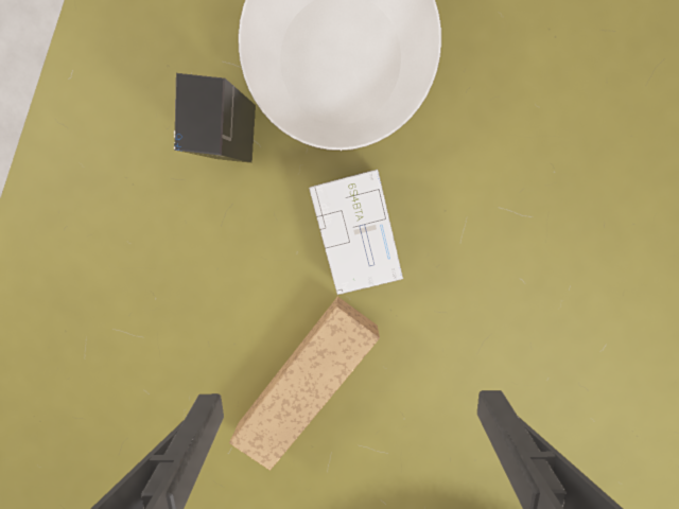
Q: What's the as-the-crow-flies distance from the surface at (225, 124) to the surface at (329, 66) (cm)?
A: 9 centimeters
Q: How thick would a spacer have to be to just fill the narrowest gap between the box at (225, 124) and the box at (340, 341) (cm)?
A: 12 centimeters
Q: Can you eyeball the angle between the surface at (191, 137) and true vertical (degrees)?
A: 90°
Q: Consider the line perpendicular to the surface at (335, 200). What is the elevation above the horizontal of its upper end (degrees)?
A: 90°
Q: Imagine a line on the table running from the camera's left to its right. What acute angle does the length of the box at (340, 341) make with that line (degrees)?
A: 53°
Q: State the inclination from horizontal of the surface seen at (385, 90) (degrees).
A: 1°
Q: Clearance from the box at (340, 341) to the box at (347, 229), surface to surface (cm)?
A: 1 centimeter
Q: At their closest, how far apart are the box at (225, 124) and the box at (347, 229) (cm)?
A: 5 centimeters
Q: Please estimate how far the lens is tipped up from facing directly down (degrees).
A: 11°
